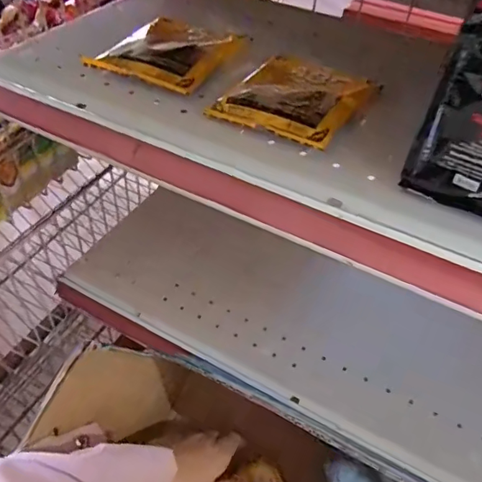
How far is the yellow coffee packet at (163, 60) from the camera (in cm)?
42.1
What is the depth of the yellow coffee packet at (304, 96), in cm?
37.5
